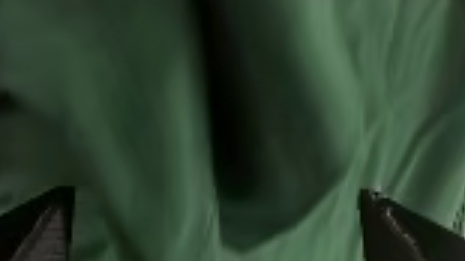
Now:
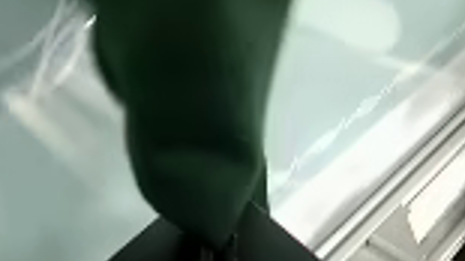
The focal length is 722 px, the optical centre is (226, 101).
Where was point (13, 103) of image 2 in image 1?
out of view
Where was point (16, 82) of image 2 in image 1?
out of view
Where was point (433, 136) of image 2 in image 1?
out of view
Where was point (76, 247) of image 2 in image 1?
out of view
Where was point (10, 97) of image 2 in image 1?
out of view
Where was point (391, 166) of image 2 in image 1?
out of view
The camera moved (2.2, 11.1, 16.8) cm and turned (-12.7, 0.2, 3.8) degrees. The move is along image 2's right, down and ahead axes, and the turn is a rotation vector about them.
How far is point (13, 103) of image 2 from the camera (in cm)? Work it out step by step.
Match in image 1: out of view, so can't triangulate
Depth ~ 18.4 cm
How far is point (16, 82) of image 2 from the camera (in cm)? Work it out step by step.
Match in image 1: out of view, so can't triangulate
Depth ~ 18.2 cm
